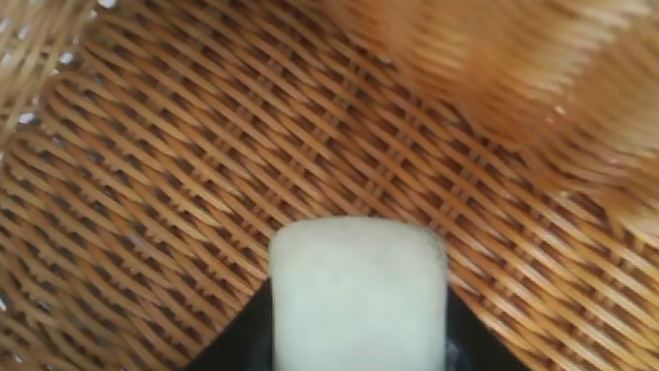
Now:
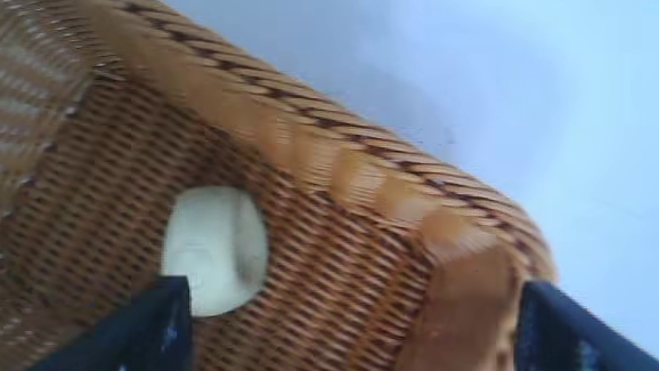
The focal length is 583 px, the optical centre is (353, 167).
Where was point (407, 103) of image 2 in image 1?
out of view
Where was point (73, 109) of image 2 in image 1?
out of view
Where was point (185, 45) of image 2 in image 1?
out of view
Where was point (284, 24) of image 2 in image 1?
out of view
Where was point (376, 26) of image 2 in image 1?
out of view
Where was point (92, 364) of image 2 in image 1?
on the gripper
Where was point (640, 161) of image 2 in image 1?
out of view
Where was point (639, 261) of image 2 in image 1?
out of view
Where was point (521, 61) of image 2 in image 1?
out of view
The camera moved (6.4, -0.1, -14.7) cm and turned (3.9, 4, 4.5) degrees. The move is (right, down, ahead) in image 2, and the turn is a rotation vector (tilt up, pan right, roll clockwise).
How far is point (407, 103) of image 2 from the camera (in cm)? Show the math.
In image 1: out of view, so can't triangulate
Estimated depth: about 31.9 cm
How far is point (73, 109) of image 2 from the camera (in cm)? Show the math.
In image 1: out of view, so can't triangulate
Estimated depth: about 32.2 cm
